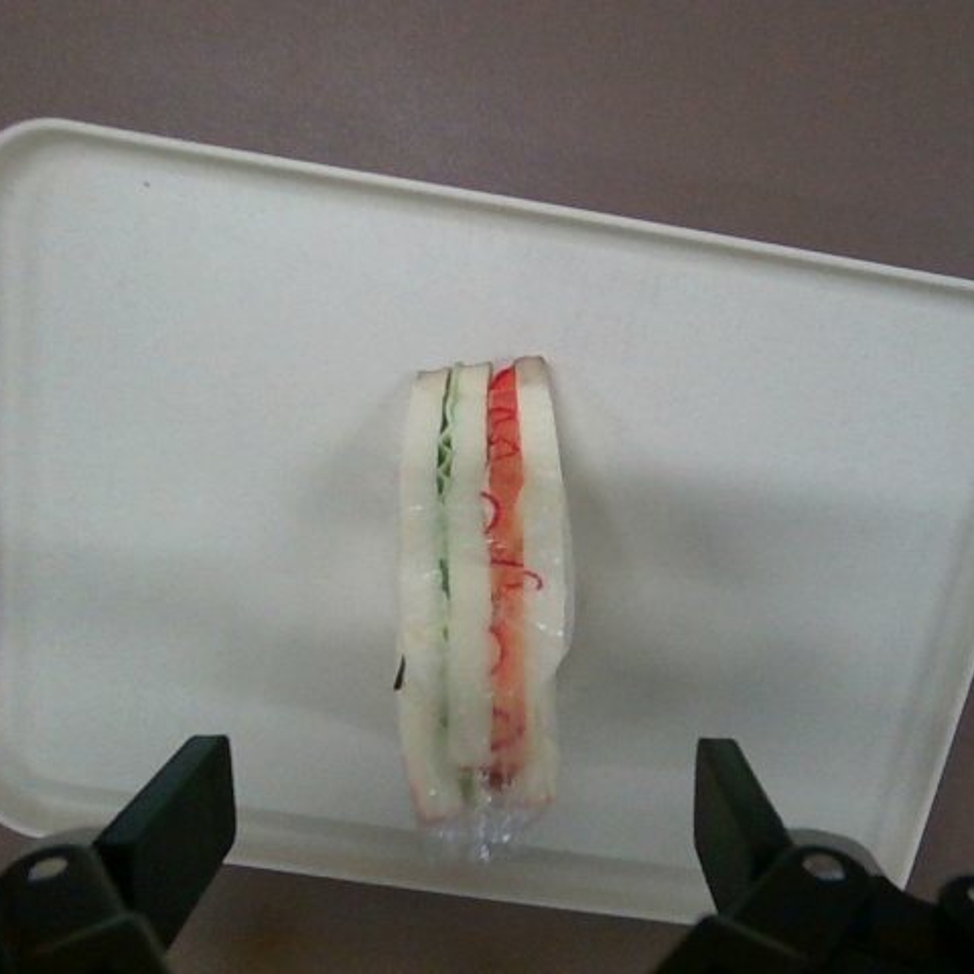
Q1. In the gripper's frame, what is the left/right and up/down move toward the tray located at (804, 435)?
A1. 113 mm right, 54 mm up

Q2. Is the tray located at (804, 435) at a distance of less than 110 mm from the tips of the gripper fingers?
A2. No

